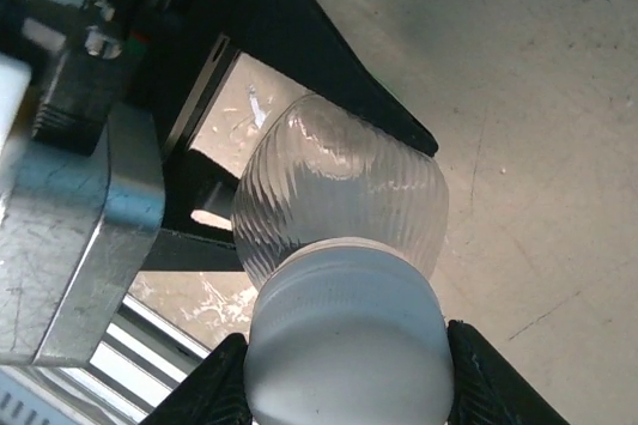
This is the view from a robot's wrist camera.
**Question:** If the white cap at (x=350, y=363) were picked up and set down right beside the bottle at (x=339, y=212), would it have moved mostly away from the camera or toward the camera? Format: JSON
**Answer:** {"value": "away from the camera"}

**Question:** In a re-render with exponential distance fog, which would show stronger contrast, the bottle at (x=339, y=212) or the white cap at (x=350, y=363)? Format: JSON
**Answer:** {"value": "the white cap"}

